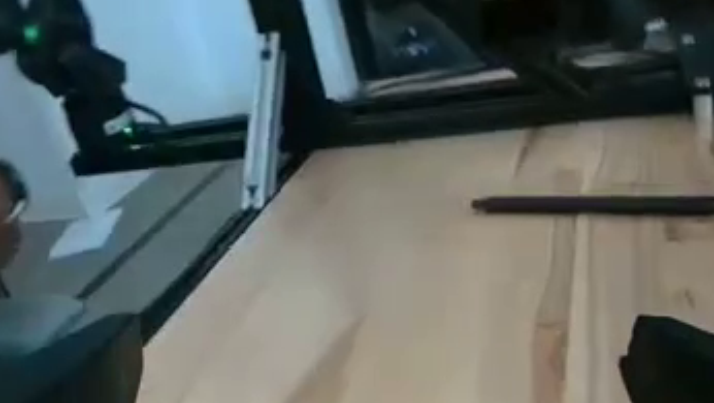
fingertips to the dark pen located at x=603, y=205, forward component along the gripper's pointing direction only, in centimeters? 26.7 centimeters ahead.
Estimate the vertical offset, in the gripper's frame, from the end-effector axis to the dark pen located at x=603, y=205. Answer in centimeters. It's 7.0 centimeters down in the gripper's frame.
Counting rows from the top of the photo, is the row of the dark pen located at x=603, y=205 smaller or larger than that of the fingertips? The row number is smaller for the dark pen located at x=603, y=205.
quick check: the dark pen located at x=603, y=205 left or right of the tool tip Should be right.
